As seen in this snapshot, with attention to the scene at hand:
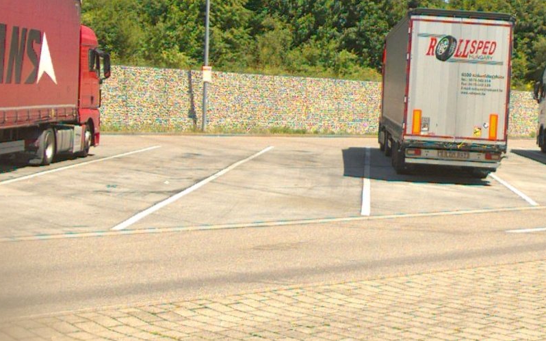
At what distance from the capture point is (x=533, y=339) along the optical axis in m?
7.28

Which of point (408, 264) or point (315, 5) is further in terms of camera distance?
point (315, 5)

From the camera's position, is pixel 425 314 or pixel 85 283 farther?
pixel 85 283

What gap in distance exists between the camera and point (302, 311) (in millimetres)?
8283

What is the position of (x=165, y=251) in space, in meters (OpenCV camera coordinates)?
(-1.24, 0.90, 13.11)

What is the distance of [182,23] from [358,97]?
31.9ft

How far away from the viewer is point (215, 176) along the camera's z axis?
25570 millimetres

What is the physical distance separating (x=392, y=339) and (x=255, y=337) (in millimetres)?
894

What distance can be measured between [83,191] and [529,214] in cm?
823

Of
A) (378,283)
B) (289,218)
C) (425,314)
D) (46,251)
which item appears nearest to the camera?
(425,314)

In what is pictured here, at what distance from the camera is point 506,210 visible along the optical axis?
20.1 metres

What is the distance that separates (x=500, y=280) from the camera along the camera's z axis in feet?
32.7

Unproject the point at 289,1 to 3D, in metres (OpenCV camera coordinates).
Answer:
(0.86, -8.33, 57.27)

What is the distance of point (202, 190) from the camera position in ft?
72.9

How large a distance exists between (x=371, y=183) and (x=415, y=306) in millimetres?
17077

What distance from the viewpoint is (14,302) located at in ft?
30.2

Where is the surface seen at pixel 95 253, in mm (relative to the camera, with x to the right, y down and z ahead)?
(-2005, 895, 12913)

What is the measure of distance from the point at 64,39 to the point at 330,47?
31.3 metres

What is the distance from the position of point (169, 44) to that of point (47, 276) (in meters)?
41.1

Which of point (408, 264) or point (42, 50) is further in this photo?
point (42, 50)

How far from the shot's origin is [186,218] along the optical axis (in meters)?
17.4

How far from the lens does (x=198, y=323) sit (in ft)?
25.6

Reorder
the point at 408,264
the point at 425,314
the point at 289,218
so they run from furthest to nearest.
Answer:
the point at 289,218 > the point at 408,264 > the point at 425,314
